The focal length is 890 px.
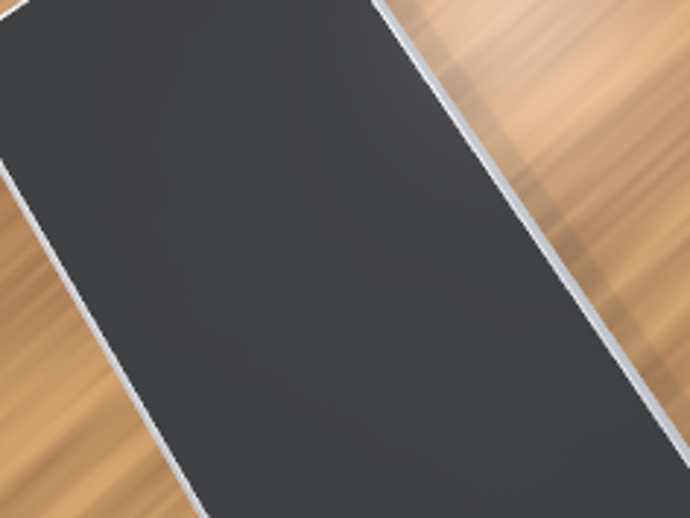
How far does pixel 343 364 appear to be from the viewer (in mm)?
151

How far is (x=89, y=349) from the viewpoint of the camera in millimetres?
170

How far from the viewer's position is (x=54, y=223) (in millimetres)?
165

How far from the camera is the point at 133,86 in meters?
0.165

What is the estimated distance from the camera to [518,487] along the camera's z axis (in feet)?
0.470

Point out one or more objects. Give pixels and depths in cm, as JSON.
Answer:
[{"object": "phone", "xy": [346, 329], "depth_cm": 15.2}]

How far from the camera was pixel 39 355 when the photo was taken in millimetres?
171

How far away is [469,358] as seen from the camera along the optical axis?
0.147 metres
